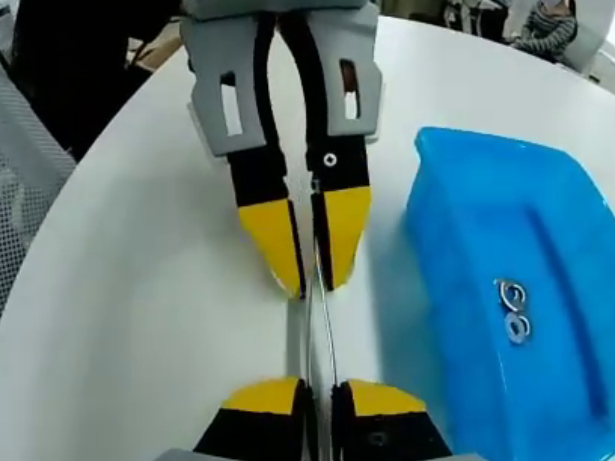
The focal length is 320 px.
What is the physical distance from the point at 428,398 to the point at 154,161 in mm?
222

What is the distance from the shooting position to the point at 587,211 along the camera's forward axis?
138 mm

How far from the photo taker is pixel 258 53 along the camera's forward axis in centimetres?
11.4

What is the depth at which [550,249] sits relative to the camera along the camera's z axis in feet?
0.53

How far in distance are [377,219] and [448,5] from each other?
2.24 metres

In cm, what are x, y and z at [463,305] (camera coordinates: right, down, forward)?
(5.9, 2.9, 10.9)

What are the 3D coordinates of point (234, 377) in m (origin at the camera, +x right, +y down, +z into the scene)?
(-0.031, 0.061, 0.121)

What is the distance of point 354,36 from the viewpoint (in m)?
0.12

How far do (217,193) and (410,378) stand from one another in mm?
147

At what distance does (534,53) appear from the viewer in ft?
4.49

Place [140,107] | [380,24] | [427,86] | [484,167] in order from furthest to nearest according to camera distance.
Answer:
[380,24] > [427,86] > [140,107] > [484,167]

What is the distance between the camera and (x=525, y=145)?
15.2cm

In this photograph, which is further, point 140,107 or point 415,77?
point 415,77

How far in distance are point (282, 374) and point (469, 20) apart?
235.7 centimetres

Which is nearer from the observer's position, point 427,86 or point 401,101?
point 401,101

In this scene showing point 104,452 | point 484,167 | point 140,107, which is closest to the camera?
point 104,452

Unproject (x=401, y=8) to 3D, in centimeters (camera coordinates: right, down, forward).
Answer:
(81.5, -201.9, 227.3)

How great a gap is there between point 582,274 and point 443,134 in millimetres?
123

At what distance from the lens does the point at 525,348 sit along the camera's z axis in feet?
0.41

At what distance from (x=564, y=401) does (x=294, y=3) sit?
0.22 metres

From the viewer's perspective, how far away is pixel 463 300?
0.358ft

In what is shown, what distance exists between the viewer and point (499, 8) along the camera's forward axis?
1.45m
